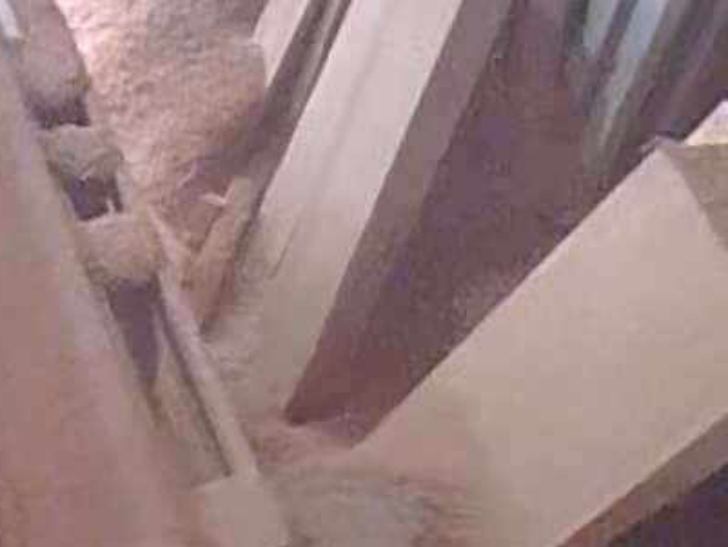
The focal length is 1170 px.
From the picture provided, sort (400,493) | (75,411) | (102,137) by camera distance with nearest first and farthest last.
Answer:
(75,411) < (102,137) < (400,493)

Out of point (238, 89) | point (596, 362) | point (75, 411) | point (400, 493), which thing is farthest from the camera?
point (238, 89)

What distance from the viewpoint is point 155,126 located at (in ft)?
4.748

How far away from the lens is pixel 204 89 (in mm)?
1410

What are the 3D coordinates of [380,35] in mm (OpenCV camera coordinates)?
(18, -257, 1247)

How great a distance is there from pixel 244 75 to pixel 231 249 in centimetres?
20.8

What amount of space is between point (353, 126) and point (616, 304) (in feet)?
1.523

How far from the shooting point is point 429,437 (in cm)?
112.2

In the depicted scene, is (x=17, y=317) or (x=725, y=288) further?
(x=725, y=288)

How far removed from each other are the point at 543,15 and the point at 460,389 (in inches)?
18.63

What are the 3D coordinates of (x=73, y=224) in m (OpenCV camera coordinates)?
(-0.193, -0.033, 0.770)

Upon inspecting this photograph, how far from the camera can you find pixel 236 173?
53.97 inches

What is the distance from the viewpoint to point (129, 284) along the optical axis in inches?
29.64

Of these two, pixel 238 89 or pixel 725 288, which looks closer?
pixel 725 288

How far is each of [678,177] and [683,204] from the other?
22 millimetres

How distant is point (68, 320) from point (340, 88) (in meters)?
0.662

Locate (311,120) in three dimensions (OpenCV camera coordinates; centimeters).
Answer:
(-6.2, -17.9, 135.8)

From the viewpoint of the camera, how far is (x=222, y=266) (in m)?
1.382

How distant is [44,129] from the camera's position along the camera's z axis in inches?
31.84

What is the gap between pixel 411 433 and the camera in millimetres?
1136

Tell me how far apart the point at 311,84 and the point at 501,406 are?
0.458 metres

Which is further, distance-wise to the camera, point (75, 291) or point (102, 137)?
point (102, 137)

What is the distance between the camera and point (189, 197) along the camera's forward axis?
4.585ft
